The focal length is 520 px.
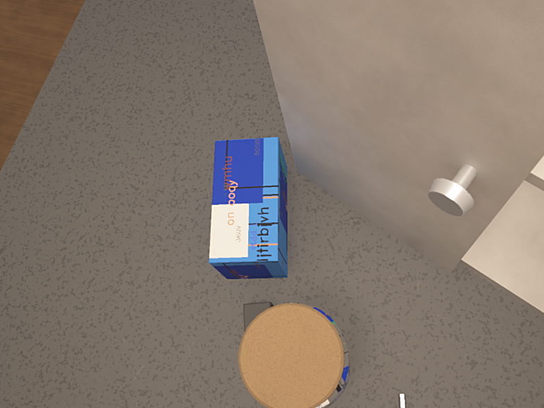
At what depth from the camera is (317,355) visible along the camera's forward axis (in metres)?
0.379

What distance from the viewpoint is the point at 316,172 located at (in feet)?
1.765

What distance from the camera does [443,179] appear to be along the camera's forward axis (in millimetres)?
313

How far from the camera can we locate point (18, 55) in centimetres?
188.7

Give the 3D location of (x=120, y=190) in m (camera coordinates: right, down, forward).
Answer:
(-0.178, -0.016, 0.611)

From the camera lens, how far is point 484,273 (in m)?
0.507

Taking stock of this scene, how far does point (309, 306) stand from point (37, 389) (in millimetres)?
327

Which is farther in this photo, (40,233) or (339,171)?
(40,233)

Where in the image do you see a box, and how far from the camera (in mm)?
(249,209), 496 mm

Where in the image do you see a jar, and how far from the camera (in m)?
[294,359], 0.380 m

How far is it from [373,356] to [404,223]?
0.134m

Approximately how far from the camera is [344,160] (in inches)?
17.89

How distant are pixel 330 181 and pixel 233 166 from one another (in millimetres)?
100

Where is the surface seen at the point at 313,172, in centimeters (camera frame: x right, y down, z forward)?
(4.4, -3.3, 54.4)

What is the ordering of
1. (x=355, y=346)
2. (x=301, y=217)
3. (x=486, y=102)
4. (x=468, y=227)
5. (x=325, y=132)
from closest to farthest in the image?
1. (x=486, y=102)
2. (x=468, y=227)
3. (x=325, y=132)
4. (x=355, y=346)
5. (x=301, y=217)

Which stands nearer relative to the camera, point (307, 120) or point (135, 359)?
point (307, 120)

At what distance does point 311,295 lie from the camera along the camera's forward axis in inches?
21.11

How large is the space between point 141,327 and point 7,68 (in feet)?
5.484

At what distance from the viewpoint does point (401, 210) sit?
1.522 ft
